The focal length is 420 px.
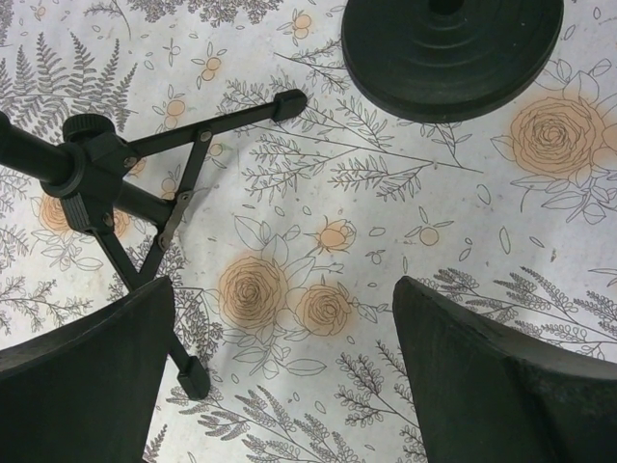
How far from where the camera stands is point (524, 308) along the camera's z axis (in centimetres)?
19.6

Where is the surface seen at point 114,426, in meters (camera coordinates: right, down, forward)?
(-0.046, 0.046, 0.094)

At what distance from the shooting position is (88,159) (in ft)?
0.518

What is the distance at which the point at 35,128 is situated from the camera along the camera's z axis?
0.935 ft

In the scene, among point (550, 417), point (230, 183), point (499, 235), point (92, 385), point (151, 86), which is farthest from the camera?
point (151, 86)

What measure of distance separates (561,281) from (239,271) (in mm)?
158

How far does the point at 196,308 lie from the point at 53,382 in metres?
0.164

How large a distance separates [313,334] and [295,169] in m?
0.091

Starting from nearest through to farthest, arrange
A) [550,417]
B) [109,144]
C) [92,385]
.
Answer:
[550,417] < [92,385] < [109,144]

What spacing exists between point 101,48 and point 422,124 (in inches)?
8.92

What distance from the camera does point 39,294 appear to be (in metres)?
0.258

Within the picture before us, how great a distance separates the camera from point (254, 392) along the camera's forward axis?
21.6cm

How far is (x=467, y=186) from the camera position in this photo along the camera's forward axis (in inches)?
8.38

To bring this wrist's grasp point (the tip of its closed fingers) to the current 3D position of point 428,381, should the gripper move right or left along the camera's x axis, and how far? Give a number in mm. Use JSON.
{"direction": "right", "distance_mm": 42}

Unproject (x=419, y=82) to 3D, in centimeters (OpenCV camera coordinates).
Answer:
(5.6, -7.5, 21.3)

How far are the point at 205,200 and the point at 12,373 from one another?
18.6 cm

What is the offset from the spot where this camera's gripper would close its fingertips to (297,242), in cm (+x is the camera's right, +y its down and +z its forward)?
(0.3, -1.4, 7.8)

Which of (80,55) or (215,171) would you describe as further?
(80,55)

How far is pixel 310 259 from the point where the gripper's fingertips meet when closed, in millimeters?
75

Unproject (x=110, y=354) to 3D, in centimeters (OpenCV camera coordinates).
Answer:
(-4.6, 2.8, 9.3)

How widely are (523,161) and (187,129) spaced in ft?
0.534

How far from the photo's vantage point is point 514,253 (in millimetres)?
202

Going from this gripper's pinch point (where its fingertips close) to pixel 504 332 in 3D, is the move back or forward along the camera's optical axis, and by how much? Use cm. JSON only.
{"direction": "back", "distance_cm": 5.3}

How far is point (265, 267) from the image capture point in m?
0.228

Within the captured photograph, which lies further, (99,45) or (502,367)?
(99,45)

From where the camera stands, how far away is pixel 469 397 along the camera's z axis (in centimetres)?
9.0

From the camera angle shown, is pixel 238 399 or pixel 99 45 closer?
pixel 238 399
